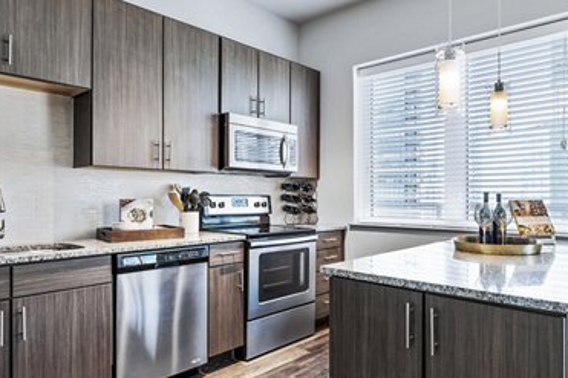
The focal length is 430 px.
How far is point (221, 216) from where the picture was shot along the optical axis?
12.0ft

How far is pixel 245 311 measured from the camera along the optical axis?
10.2ft

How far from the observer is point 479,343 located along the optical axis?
137cm

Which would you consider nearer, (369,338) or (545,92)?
(369,338)

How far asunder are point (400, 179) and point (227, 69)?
1.77 metres

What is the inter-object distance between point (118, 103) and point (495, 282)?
2.41 m

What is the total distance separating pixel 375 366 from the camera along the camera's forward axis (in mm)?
1650

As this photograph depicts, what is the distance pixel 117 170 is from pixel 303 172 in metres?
1.73

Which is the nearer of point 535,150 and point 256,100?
point 535,150

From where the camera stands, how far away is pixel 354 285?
1710 millimetres

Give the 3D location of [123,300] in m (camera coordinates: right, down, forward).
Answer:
(-0.91, 0.64, 2.48)

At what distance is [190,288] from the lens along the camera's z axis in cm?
280

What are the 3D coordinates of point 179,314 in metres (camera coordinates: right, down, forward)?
(-0.65, 0.79, 2.74)

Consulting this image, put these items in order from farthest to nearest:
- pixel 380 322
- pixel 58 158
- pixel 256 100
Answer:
1. pixel 256 100
2. pixel 58 158
3. pixel 380 322

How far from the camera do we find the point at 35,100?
2.73 m

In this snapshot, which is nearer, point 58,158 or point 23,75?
point 23,75

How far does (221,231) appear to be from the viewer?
3410 mm

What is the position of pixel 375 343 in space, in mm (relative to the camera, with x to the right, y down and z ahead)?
(359, 600, 1647)

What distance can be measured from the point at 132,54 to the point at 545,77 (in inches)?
112

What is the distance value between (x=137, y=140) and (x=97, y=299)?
106 cm

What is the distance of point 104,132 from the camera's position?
2744 mm

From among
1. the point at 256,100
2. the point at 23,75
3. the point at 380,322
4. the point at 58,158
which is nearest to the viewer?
the point at 380,322

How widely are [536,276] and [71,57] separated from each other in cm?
267
